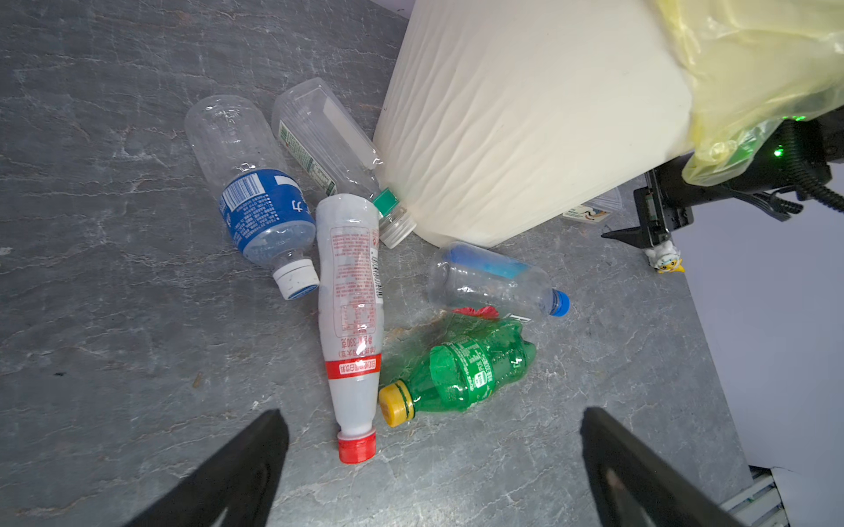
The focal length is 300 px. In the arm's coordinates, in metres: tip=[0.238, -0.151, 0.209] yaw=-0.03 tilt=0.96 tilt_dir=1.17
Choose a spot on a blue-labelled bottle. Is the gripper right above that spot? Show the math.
Blue-labelled bottle: pixel (265, 213)
Spot straight below the gripper: (319, 409)
Gap right in the picture ≈ -0.066 m
Gap up in the picture ≈ 0.129 m
Picture right, in the arm's axes = (cos(yaw), sin(yaw)) = (cos(-0.03), sin(-0.03)) = (1.000, -0.030)
Picture up, in the arm's axes = (-sin(yaw), cos(yaw)) = (0.030, 1.000)
Move = gap right * picture right + gap up * picture up = -0.066 * (1.000, -0.030) + 0.129 * (0.030, 1.000) = (-0.062, 0.131) m
Target = tip + move = (0.238, -0.151) + (-0.062, 0.131) = (0.176, -0.020) m
Distance to move = sqrt((-0.062)^2 + 0.131^2) = 0.145 m
Lined up (within 0.02 m)? 0.145 >= 0.02, so no
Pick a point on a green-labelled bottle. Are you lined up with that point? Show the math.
Green-labelled bottle: pixel (485, 359)
Spot straight below the gripper: (319, 409)
Gap right in the picture ≈ 0.131 m
Gap up in the picture ≈ 0.038 m
Picture right, in the arm's axes = (cos(yaw), sin(yaw)) = (cos(-0.03), sin(-0.03)) = (1.000, -0.030)
Picture up, in the arm's axes = (-sin(yaw), cos(yaw)) = (0.030, 1.000)
Move = gap right * picture right + gap up * picture up = 0.131 * (1.000, -0.030) + 0.038 * (0.030, 1.000) = (0.132, 0.034) m
Target = tip + move = (0.238, -0.151) + (0.132, 0.034) = (0.370, -0.117) m
Distance to move = sqrt(0.132^2 + 0.034^2) = 0.136 m
Lined up (within 0.02 m)? 0.136 >= 0.02, so no
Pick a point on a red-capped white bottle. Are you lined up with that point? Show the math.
Red-capped white bottle: pixel (347, 214)
Spot straight below the gripper: (319, 409)
Gap right in the picture ≈ -0.005 m (measured in the arm's xy plane; from this camera angle, the point appears right of the landing spot)
Gap up in the picture ≈ 0.143 m
Picture right, in the arm's axes = (cos(yaw), sin(yaw)) = (cos(-0.03), sin(-0.03)) = (1.000, -0.030)
Picture up, in the arm's axes = (-sin(yaw), cos(yaw)) = (0.030, 1.000)
Move = gap right * picture right + gap up * picture up = -0.005 * (1.000, -0.030) + 0.143 * (0.030, 1.000) = (-0.001, 0.143) m
Target = tip + move = (0.238, -0.151) + (-0.001, 0.143) = (0.237, -0.008) m
Distance to move = sqrt((-0.001)^2 + 0.143^2) = 0.143 m
Lined up (within 0.02 m)? 0.143 >= 0.02, so no
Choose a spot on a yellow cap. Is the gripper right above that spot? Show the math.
Yellow cap: pixel (394, 396)
Spot straight below the gripper: (319, 409)
Gap right in the picture ≈ 0.051 m
Gap up in the picture ≈ 0.010 m
Picture right, in the arm's axes = (cos(yaw), sin(yaw)) = (cos(-0.03), sin(-0.03)) = (1.000, -0.030)
Picture up, in the arm's axes = (-sin(yaw), cos(yaw)) = (0.030, 1.000)
Move = gap right * picture right + gap up * picture up = 0.051 * (1.000, -0.030) + 0.010 * (0.030, 1.000) = (0.051, 0.008) m
Target = tip + move = (0.238, -0.151) + (0.051, 0.008) = (0.289, -0.143) m
Distance to move = sqrt(0.051^2 + 0.008^2) = 0.052 m
Lined up (within 0.02 m)? 0.052 >= 0.02, so no
